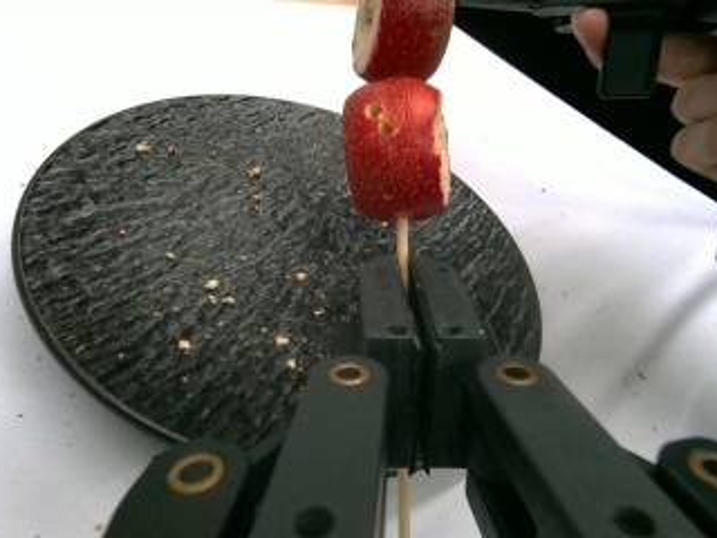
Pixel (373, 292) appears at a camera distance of 0.09 m.
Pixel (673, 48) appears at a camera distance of 0.17 m.
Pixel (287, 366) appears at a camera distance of 0.17 m.
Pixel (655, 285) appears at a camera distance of 0.30 m.
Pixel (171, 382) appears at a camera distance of 0.14 m.
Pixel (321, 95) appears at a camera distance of 0.34 m.
